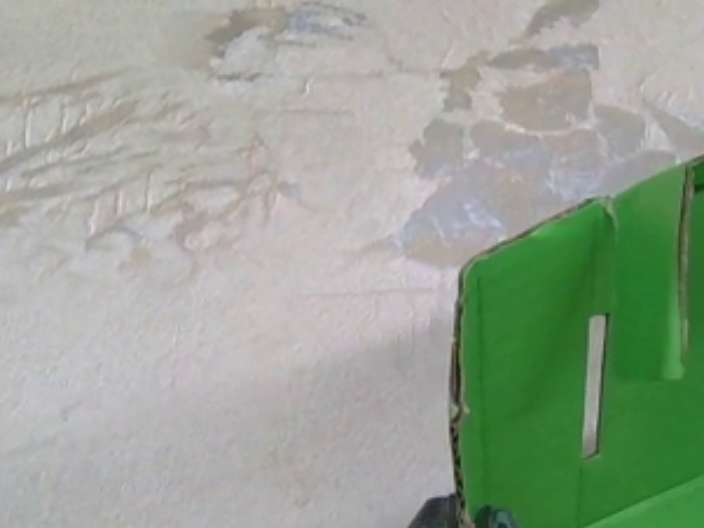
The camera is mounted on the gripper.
In terms of distance to the camera, which is greater: the spot at pixel x=581, y=473 or the spot at pixel x=263, y=424?
=> The spot at pixel x=263, y=424.
Determine whether the spot at pixel x=344, y=470 is located at a distance greater than 0.15 m from the camera. Return a boolean.
=> True
From this vantage point, how far off is the spot at pixel x=174, y=122? (in metres)
=> 0.260 m.
Tell me the distance between the camera and the spot at pixel x=185, y=342. (in metres)
=> 0.228 m.
So how far is the spot at pixel x=471, y=169 from the spot at pixel x=344, y=470? (in metres)
=> 0.091 m.
From where this photo was taken, how far away is the spot at pixel x=471, y=169? (in metres)
=> 0.251 m.
